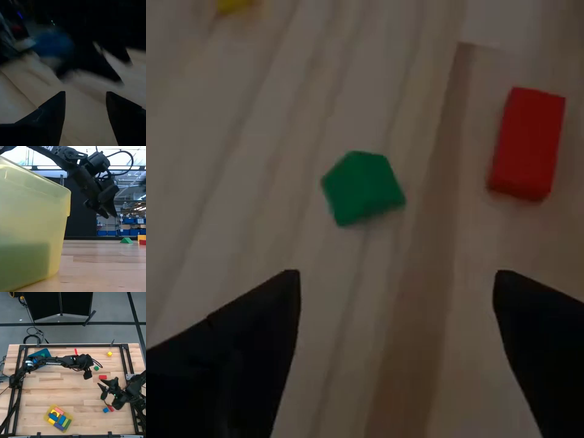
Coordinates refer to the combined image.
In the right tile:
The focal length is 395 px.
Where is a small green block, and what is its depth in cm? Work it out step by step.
Location: (363, 186)
Opposite edges: (326, 199), (393, 172)
Span in the image = √((393 − 326)² + (199 − 172)²) = 72 px
Physical span ≈ 3.9 cm
Depth = focal length × physical span ÷ span in the image = 395 × 3.9 ÷ 72 = 21.4 cm
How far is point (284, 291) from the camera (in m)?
0.091
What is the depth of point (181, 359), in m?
0.061
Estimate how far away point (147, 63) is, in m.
0.259
